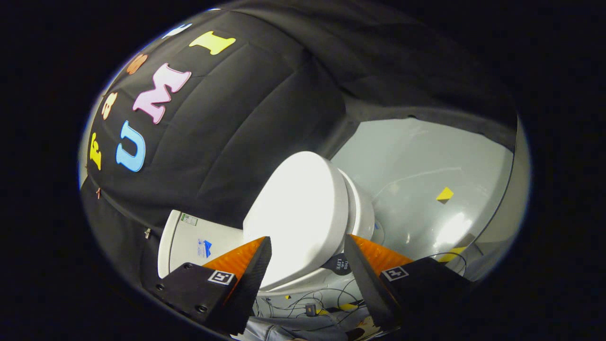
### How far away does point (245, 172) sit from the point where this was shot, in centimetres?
79.0 cm

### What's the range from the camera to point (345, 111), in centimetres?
86.3 cm

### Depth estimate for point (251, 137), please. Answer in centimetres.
70.4 cm

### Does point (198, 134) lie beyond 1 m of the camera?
Nope

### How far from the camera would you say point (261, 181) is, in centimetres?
85.2 cm

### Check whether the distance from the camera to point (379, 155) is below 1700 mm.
Yep

